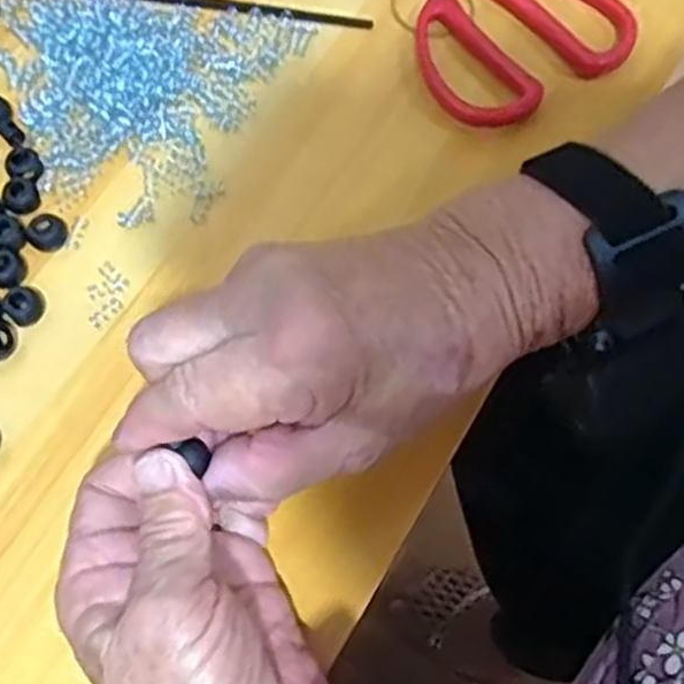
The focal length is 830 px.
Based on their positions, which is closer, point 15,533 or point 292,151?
point 15,533

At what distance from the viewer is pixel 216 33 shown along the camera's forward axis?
433 millimetres

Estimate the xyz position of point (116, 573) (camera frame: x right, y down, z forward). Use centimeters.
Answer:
(-7.4, 7.6, 26.6)

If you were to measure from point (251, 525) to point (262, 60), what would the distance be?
0.242m

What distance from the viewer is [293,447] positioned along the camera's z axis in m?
0.269

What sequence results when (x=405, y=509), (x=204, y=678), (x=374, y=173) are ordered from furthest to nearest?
(x=374, y=173)
(x=405, y=509)
(x=204, y=678)

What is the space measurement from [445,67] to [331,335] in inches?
9.83

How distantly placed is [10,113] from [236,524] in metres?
0.246

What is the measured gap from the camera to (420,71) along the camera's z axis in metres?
0.425

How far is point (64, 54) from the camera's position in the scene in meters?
0.423

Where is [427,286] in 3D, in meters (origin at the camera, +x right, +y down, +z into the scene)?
(0.027, -0.017, 0.267)

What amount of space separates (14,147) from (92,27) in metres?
0.078

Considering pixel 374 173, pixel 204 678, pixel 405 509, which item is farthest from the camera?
pixel 374 173

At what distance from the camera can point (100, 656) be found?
0.798ft

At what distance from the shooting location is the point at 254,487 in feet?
0.901

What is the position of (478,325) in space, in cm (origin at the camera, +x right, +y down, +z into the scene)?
(4.3, -0.5, 26.7)

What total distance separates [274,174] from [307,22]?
0.304ft

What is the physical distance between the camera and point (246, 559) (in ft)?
0.997

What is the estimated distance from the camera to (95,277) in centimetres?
37.8

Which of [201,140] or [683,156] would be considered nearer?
[683,156]

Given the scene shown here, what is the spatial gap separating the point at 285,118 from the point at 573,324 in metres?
0.202

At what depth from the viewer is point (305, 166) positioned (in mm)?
408

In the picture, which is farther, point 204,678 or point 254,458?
point 254,458
